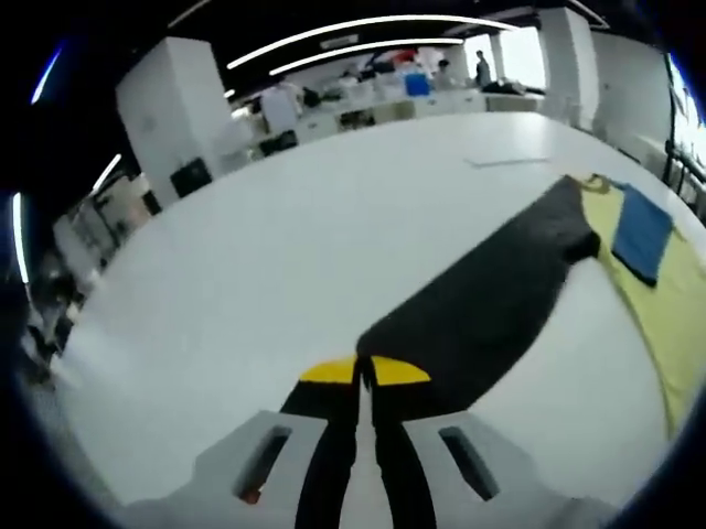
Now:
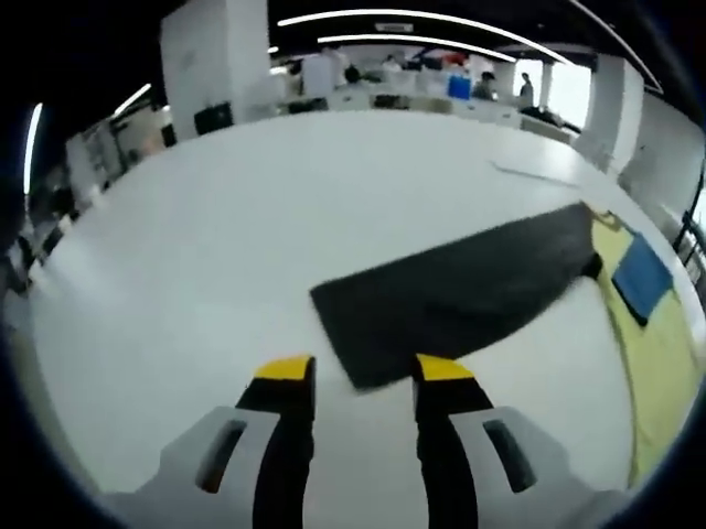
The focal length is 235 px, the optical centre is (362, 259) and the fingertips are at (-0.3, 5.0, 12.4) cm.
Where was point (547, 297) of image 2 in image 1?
[554, 292]
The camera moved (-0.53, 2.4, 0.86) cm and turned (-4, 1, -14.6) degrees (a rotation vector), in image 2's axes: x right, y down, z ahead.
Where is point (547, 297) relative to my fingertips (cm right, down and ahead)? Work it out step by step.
Same point in image 1: (554, 292)
Lens distortion: too large to triangulate
Estimated depth ≈ 15.9 cm
Right of the camera ≈ 16.5 cm
Down from the camera ≈ 3.3 cm
Offset = (right, down, depth) - fingertips = (16.5, 3.3, 15.9) - (-0.3, 5.0, 12.4) = (16.8, -1.7, 3.5) cm
Between the fingers? no
